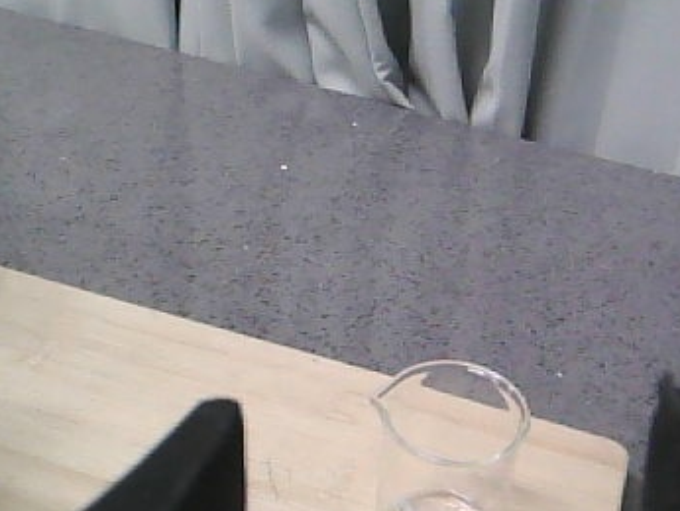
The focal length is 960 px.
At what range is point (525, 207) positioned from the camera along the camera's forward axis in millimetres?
595

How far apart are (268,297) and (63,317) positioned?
0.328 feet

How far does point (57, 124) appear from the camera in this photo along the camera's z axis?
650 mm

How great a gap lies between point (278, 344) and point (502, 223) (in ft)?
0.591

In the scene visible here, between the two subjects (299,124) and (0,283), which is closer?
(0,283)

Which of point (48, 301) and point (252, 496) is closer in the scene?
point (252, 496)

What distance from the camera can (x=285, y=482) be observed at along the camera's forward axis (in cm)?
36.3

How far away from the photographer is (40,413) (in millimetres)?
390

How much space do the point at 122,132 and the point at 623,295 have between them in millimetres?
340

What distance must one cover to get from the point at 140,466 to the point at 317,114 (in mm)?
608

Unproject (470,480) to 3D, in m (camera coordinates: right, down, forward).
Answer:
(0.040, 0.069, 0.298)

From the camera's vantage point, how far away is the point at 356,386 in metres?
0.409

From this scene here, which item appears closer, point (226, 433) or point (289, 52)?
point (226, 433)

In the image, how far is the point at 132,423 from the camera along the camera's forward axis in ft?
1.267

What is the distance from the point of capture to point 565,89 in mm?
681

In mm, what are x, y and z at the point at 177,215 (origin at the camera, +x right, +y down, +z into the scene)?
(-91, -23, 562)

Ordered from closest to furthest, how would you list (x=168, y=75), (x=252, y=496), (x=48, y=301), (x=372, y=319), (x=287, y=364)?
(x=252, y=496) → (x=287, y=364) → (x=48, y=301) → (x=372, y=319) → (x=168, y=75)

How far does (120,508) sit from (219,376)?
325 millimetres

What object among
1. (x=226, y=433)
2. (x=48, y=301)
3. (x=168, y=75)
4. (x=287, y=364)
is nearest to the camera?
(x=226, y=433)

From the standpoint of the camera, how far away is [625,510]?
381 mm

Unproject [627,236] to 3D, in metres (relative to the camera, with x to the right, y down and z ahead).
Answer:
(0.175, -0.011, 0.571)

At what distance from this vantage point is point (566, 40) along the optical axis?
66.4cm

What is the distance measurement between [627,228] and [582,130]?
5.37 inches
